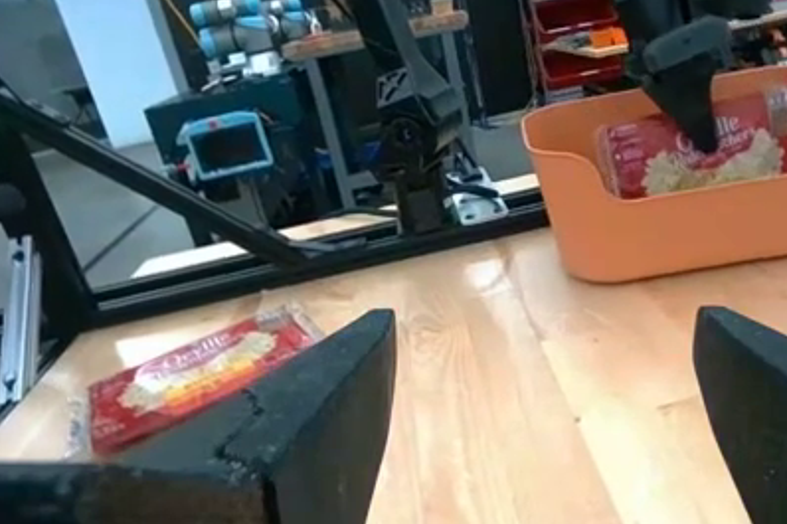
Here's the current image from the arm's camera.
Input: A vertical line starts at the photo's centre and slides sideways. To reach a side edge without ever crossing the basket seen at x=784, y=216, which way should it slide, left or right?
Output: Left.
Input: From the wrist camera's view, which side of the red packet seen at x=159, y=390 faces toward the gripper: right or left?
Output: Right.
